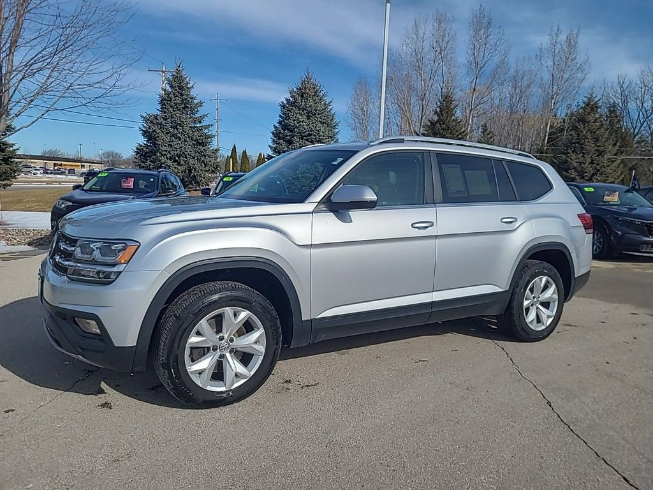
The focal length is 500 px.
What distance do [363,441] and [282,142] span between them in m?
28.2

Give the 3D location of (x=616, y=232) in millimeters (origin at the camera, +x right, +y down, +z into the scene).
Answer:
(5697, -244, 9906)

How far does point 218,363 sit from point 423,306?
1732 mm

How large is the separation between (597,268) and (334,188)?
7.49 meters

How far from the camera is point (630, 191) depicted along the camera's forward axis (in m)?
11.0

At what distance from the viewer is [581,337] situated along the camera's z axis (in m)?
5.17

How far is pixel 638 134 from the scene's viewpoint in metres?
52.6

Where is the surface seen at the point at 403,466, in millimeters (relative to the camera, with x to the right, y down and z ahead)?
(422, 1207, 2744)

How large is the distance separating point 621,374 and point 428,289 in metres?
1.74

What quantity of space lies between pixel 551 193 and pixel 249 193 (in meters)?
3.03

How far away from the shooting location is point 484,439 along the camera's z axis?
3045 mm

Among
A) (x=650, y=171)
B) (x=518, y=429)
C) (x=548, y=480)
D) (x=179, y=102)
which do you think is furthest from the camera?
(x=650, y=171)

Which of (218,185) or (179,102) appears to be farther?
(179,102)

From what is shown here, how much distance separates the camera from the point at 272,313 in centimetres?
347

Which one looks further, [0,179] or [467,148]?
[0,179]

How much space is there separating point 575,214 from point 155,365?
4.25 meters

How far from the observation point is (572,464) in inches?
110

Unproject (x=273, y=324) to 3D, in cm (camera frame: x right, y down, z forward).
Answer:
(-36, 55, 348)

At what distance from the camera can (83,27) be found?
9070mm

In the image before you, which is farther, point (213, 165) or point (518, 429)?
point (213, 165)

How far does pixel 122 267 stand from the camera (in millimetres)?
3053

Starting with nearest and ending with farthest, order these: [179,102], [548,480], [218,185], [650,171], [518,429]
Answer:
[548,480]
[518,429]
[218,185]
[179,102]
[650,171]

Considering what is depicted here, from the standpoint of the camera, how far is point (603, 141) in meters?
34.5
